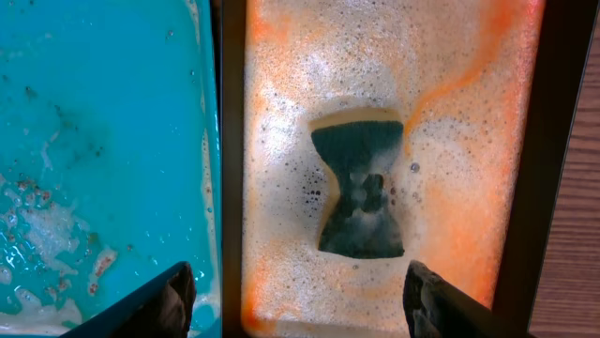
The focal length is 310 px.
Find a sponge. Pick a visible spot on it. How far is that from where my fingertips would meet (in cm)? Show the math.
Where the fingertips would meet: at (296, 279), depth ≈ 9.5 cm
Sponge: at (357, 183), depth ≈ 18.0 cm
Forward = object depth − fingertip depth = 18.0 − 9.5 = 8.5 cm
Right of the fingertips ≈ 3.6 cm
Down from the fingertips ≈ -2.6 cm
Straight-line distance = √(forward² + right² + down²) = √(8.5² + 3.6² + (-2.6)²) = 9.6 cm
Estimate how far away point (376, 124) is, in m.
0.171
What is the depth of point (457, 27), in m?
0.179
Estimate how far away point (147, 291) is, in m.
0.073
